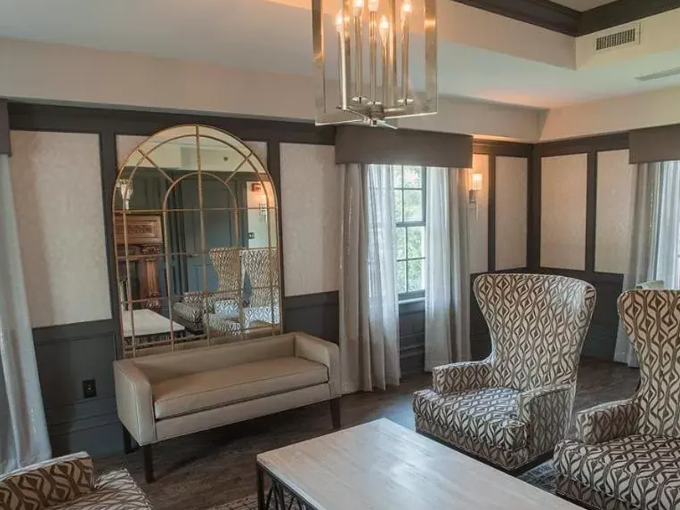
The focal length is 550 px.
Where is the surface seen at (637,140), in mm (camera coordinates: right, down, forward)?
(2657, -1017, 4869)

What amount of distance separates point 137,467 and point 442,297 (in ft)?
9.94

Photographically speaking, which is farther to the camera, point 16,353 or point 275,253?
point 275,253

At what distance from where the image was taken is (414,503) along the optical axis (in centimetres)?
196

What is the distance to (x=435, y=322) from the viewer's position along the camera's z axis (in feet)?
17.2

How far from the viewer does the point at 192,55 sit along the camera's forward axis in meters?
3.43

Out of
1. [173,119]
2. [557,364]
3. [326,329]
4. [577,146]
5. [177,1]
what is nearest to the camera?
[177,1]

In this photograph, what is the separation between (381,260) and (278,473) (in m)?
2.75

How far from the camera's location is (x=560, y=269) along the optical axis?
586cm

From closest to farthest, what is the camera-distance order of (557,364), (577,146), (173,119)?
(557,364), (173,119), (577,146)

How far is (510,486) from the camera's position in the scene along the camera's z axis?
2.05m

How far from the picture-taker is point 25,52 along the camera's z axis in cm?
310

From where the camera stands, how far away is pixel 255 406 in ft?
11.5

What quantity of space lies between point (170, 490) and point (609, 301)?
4429 mm

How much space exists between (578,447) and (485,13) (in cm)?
243

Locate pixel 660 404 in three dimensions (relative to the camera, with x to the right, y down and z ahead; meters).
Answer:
(1.59, 0.74, 2.64)

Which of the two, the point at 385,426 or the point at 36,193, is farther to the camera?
the point at 36,193

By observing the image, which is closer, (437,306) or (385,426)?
(385,426)

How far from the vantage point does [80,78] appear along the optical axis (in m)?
3.26

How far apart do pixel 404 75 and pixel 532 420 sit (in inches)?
73.7

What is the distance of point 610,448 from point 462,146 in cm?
336

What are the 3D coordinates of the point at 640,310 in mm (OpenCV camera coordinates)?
(1572, 291, 2816)

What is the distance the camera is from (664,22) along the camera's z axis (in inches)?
131
